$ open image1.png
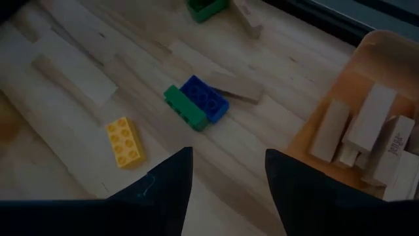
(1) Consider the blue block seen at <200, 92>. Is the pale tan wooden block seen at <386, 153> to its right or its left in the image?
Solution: right
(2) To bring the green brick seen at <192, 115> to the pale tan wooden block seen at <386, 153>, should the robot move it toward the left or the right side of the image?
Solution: right
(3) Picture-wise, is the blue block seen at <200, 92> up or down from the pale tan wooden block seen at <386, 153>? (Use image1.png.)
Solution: up
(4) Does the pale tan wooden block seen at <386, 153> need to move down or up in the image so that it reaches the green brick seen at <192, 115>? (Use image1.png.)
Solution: up
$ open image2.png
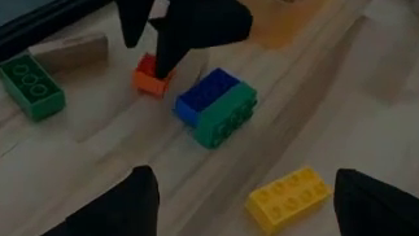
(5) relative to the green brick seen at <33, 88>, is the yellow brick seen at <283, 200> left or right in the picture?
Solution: right
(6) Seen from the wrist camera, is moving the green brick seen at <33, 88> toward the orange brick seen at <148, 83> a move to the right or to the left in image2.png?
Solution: right
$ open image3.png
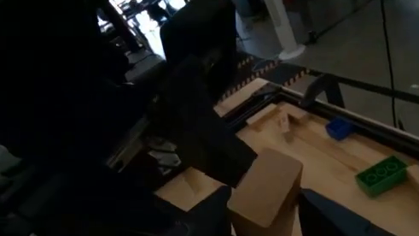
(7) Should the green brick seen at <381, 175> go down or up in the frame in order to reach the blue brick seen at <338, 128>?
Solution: up
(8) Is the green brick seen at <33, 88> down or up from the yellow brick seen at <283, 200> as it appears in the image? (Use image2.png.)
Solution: up
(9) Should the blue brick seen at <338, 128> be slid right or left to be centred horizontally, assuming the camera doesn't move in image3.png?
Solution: left
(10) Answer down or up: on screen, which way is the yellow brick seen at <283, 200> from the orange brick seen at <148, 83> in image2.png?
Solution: down
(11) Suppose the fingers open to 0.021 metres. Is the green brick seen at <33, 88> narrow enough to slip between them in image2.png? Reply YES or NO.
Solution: NO
